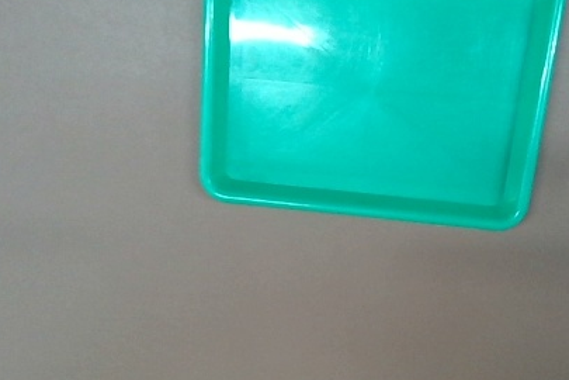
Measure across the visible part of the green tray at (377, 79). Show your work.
Real size ≈ 33.7 cm
Edge pixels: (204, 68), (547, 99)
Apparent size = √((547 − 204)² + (99 − 68)²) = 344 px
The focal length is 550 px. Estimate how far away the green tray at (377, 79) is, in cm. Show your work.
Distance = focal length × real size ÷ apparent size = 550 × 33.7 ÷ 344 = 53.9 cm
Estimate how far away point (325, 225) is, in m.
0.591
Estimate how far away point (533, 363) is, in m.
0.625
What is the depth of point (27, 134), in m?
0.577
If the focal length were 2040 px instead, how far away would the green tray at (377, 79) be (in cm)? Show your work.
Distance = focal length × real size ÷ apparent size = 2040 × 33.7 ÷ 344 = 199.8 cm
